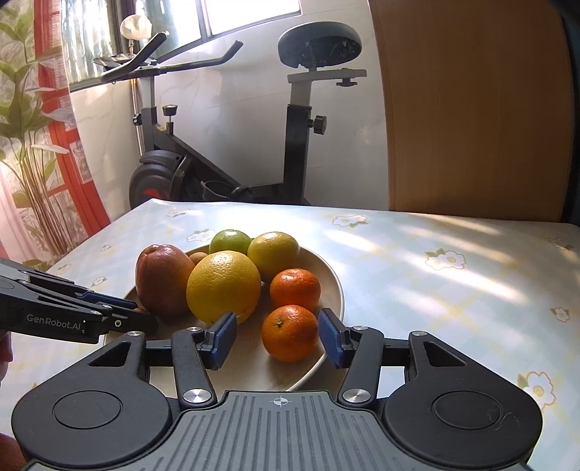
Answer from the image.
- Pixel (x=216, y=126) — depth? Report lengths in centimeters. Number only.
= 110.7
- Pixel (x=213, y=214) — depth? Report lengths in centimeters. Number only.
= 45.4
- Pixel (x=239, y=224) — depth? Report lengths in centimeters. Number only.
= 40.0
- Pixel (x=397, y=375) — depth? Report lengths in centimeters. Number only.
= 14.3
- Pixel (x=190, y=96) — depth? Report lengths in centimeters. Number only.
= 106.0
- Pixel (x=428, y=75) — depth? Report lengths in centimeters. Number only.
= 25.1
